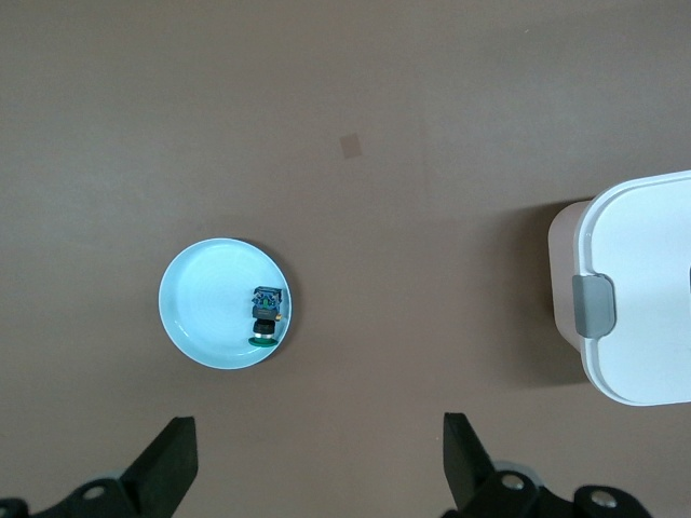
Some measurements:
Determine the physical width of the blue plate.
Answer: 183 millimetres
Give the depth of the box relative to the camera.
Answer: 411 millimetres
What is the distance between the camera and the blue plate?
Answer: 590 millimetres
